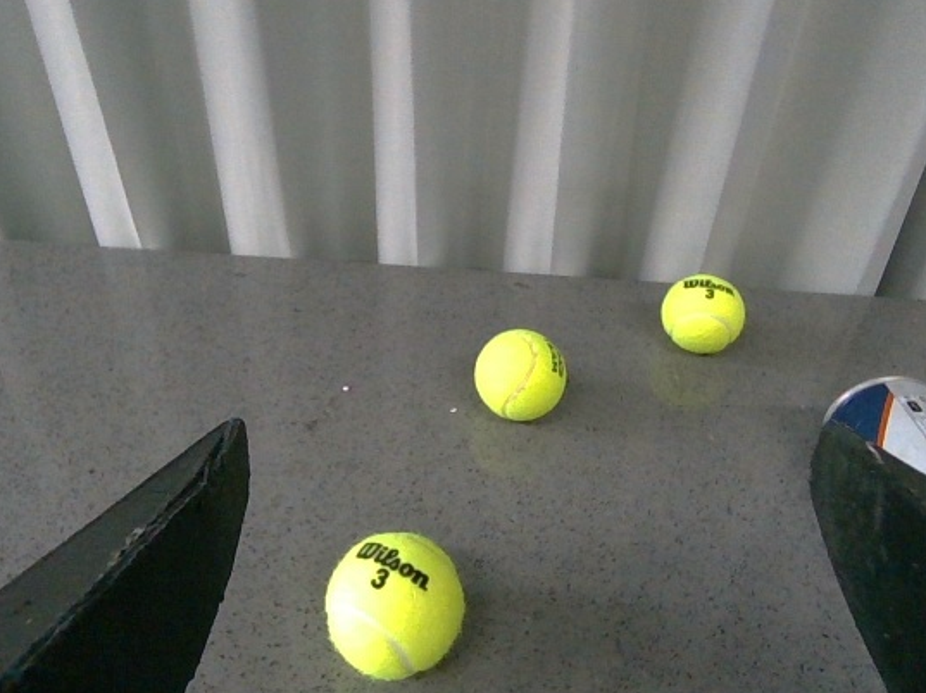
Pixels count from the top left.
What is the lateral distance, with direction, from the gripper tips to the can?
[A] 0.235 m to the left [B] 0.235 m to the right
[B]

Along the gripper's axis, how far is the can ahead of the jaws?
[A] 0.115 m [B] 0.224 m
[B]

